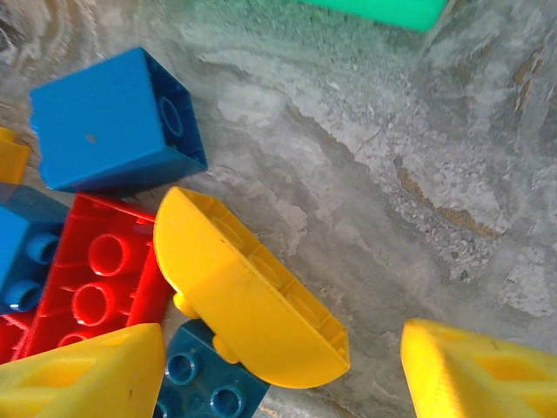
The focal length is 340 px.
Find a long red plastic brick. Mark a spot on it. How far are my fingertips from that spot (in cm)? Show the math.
Where the fingertips would meet: at (283, 338), depth ~ 9.3 cm
Long red plastic brick: at (107, 286), depth ~ 10.6 cm
Ahead = object depth - fingertip depth = 10.6 - 9.3 = 1.3 cm
Right of the fingertips ~ -5.5 cm
Down from the fingertips ~ -1.1 cm
Total distance = sqrt(ahead**2 + right**2 + down**2) = sqrt(1.3**2 + (-5.5)**2 + (-1.1)**2) = 5.8 cm
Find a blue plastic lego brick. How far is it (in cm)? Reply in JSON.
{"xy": [115, 125], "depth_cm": 9.5}
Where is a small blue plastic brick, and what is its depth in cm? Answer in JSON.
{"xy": [31, 218], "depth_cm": 10.1}
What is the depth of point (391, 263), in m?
0.110
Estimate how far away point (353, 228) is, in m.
0.113
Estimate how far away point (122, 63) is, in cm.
9.7
